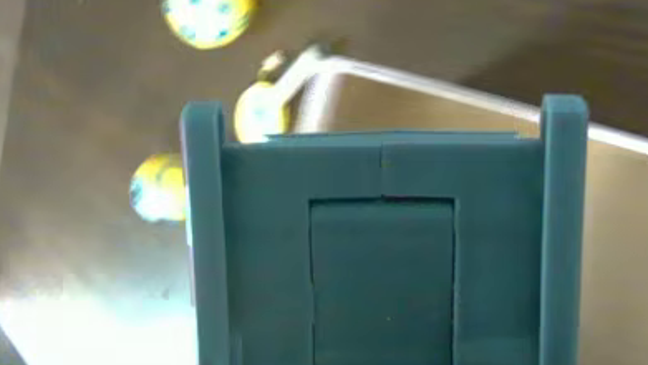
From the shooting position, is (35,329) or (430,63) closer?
(430,63)

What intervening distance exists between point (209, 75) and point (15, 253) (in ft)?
1.61

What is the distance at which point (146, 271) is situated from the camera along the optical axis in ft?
1.82

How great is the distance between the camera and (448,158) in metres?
0.07

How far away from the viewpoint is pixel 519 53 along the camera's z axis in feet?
0.97

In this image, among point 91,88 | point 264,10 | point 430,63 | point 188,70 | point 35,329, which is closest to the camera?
point 430,63

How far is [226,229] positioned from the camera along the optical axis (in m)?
0.07

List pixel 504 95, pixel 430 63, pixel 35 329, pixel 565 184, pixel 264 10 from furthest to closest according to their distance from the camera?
pixel 35 329 > pixel 264 10 > pixel 430 63 > pixel 504 95 > pixel 565 184

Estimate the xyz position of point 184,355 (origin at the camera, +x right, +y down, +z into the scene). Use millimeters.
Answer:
(-127, 161, 507)

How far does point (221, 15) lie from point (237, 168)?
0.38m

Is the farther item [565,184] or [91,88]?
[91,88]

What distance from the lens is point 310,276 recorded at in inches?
2.74

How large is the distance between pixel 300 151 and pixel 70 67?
0.71 metres

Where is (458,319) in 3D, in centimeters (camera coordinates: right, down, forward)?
(1.7, 1.8, 6.8)

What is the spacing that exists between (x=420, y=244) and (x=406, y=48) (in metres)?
0.30

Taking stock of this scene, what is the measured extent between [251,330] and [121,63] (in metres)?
0.59

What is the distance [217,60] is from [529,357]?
45.5 cm

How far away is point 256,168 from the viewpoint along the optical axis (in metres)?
0.07

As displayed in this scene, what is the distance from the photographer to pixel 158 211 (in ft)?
1.51

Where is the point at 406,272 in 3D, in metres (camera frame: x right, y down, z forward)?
(0.011, 0.012, 0.069)

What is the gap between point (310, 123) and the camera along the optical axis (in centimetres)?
40.5

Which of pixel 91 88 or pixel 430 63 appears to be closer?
pixel 430 63

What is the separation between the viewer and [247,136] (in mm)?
438
